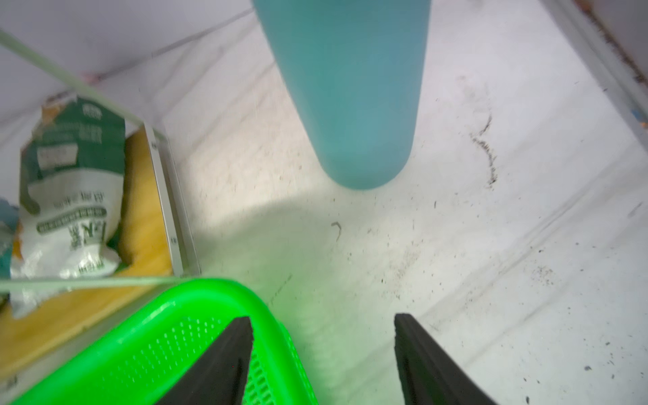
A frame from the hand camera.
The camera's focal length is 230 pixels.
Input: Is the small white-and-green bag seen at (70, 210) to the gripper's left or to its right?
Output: Left
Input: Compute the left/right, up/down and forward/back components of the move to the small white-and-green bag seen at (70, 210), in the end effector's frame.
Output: Left: 25.8 cm, down: 2.7 cm, forward: 13.8 cm
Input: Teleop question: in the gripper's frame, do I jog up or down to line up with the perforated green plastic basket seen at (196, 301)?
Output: Down
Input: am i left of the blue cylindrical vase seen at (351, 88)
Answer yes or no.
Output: Yes
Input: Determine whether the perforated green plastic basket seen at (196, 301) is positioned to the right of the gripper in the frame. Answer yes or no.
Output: No
